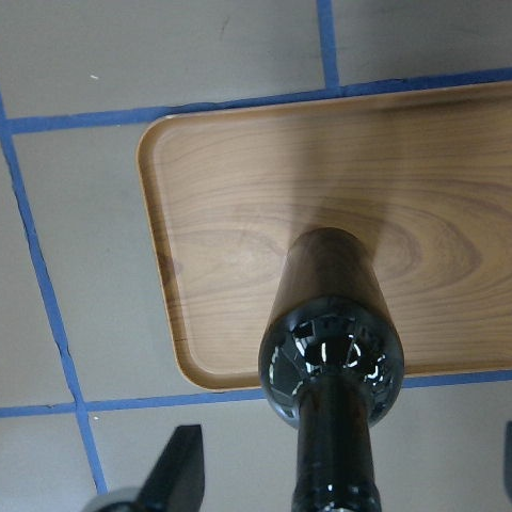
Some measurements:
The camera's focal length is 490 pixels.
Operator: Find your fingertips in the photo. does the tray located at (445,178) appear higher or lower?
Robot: In the photo, the tray located at (445,178) appears higher than the fingertips.
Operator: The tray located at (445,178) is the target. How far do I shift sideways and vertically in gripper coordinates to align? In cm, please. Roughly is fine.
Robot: It's 9 cm right and 9 cm up.
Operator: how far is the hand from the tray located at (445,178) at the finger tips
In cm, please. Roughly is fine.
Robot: It's 25 cm.
